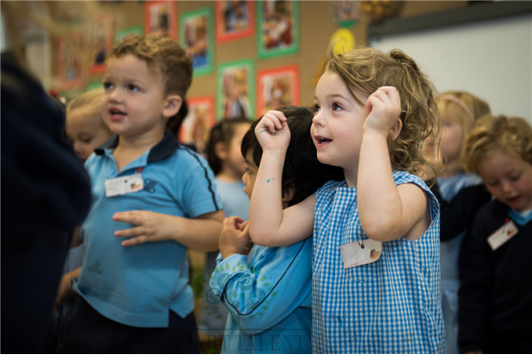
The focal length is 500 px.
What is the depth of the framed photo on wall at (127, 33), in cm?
464.1
